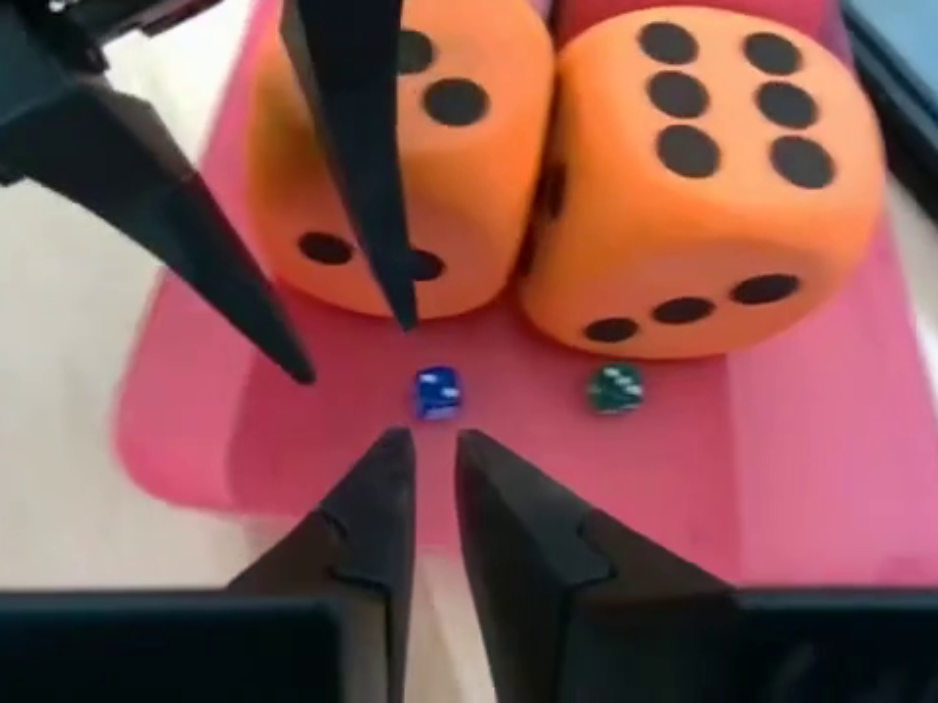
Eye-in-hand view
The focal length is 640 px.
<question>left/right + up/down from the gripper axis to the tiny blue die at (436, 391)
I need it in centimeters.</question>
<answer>0.7 right and 2.8 down</answer>
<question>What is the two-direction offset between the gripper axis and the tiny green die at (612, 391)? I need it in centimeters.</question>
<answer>6.3 right and 2.9 down</answer>
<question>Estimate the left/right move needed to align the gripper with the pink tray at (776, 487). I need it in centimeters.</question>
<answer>11.6 right</answer>
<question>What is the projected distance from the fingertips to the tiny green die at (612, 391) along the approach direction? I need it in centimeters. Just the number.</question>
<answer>9.1</answer>
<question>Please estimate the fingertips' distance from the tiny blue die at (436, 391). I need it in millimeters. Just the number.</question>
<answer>94</answer>
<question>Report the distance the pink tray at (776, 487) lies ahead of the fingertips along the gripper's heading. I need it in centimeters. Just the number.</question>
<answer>7.9</answer>
